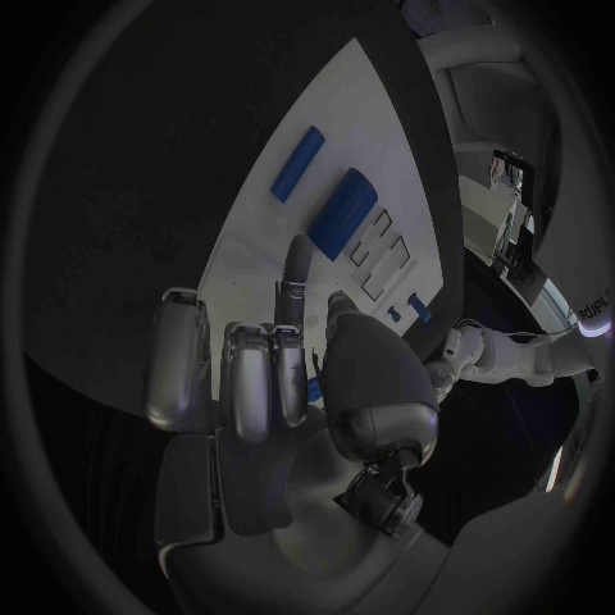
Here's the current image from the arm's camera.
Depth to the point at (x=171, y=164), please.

The point at (x=171, y=164) sits about 0.089 m away.

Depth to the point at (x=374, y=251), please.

The point at (x=374, y=251) sits about 0.178 m away.

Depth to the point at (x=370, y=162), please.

The point at (x=370, y=162) sits about 0.136 m away.

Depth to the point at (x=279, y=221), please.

The point at (x=279, y=221) sits about 0.140 m away.

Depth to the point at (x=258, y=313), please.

The point at (x=258, y=313) sits about 0.176 m away.

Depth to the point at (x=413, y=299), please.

The point at (x=413, y=299) sits about 0.259 m away.

